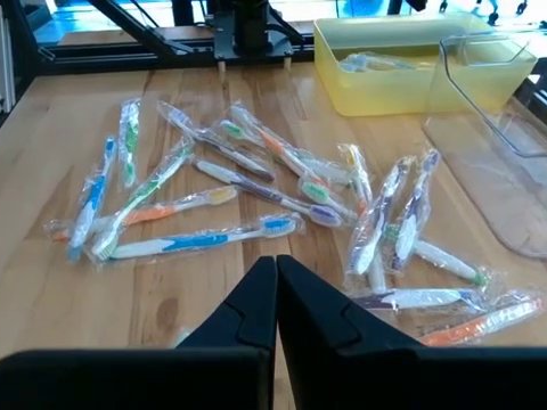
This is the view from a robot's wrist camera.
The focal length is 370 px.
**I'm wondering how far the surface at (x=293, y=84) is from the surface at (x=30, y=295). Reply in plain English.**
distance from the surface at (x=30, y=295) to the surface at (x=293, y=84) is roughly 44.0 cm

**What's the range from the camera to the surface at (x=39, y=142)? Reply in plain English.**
Looking through the camera, the surface at (x=39, y=142) is about 44.3 cm away.

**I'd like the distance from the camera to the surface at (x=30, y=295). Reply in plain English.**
In camera coordinates, the surface at (x=30, y=295) has a depth of 29.4 cm.

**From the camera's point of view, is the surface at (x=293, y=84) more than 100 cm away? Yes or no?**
no

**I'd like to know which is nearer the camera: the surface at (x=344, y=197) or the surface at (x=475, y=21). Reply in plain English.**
Of the surface at (x=344, y=197) and the surface at (x=475, y=21), the shallower in depth is the surface at (x=344, y=197).

